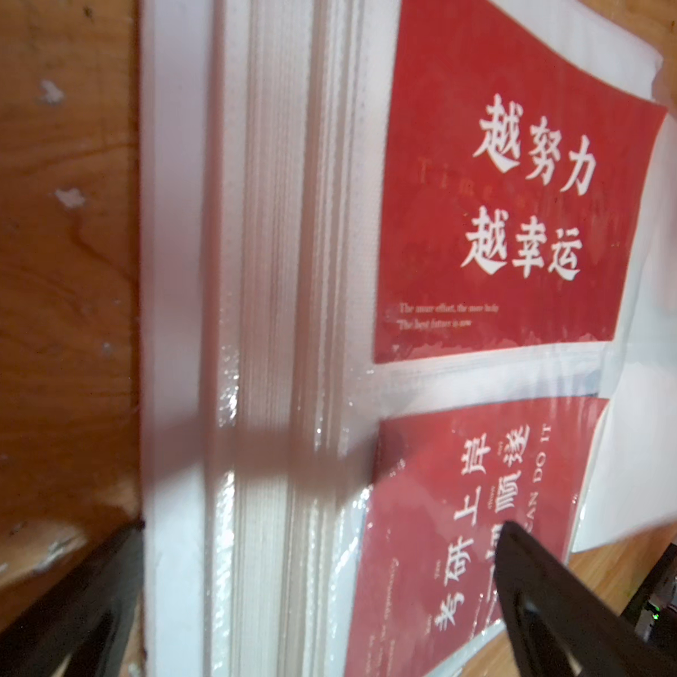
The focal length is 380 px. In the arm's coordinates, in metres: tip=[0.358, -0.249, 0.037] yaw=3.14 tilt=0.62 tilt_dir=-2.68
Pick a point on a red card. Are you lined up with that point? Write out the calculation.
Red card: pixel (521, 146)
Where the gripper would land, going straight down: (281, 510)
Error right in the picture ≈ 0.076 m
Error up in the picture ≈ 0.096 m
Picture right, in the arm's axes = (cos(yaw), sin(yaw)) = (cos(3.14), sin(3.14)) = (-1.000, 0.002)
Picture up, in the arm's axes = (-sin(yaw), cos(yaw)) = (-0.002, -1.000)
Move = error right · picture right + error up · picture up = 0.076 · (-1.000, 0.002) + 0.096 · (-0.002, -1.000) = (-0.076, -0.096) m
New position = tip + move = (0.358, -0.249) + (-0.076, -0.096) = (0.282, -0.345) m
Length of the move = √((-0.076)² + (-0.096)²) = 0.122 m
Lined up (within 0.02 m)? 0.122 ≥ 0.02, so no
